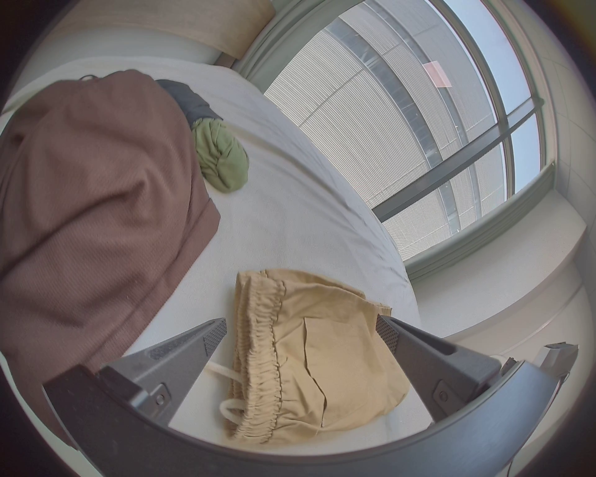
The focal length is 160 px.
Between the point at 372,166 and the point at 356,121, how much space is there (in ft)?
1.237

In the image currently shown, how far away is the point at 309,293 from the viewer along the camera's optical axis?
16.4cm

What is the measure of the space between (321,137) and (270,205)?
1048 millimetres

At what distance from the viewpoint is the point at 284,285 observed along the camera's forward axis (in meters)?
0.140

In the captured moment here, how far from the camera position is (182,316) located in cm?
11.3

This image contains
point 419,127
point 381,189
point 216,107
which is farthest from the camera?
point 381,189

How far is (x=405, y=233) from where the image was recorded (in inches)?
60.65

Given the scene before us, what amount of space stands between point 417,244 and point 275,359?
2073 millimetres

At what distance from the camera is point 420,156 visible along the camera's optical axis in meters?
1.024

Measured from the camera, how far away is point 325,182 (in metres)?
0.544

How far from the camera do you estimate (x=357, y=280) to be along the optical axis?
1.259ft

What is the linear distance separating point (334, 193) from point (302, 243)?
36.2 centimetres

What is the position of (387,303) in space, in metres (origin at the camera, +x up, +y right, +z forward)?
(-0.211, 0.296, 0.468)

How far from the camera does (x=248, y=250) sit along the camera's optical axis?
201mm

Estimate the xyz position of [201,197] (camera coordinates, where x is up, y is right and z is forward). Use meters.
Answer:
(0.049, -0.115, 0.171)

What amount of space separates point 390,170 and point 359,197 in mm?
403

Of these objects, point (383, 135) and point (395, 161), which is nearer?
point (383, 135)

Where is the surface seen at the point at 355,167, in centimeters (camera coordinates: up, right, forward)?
(57.0, 46.0, 118.0)

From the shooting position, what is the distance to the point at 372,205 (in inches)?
54.93

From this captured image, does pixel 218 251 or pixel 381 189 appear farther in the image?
pixel 381 189

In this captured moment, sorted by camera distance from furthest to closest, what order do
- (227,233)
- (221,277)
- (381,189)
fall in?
1. (381,189)
2. (227,233)
3. (221,277)

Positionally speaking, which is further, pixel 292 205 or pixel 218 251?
pixel 292 205

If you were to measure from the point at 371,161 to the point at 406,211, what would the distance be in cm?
61.1
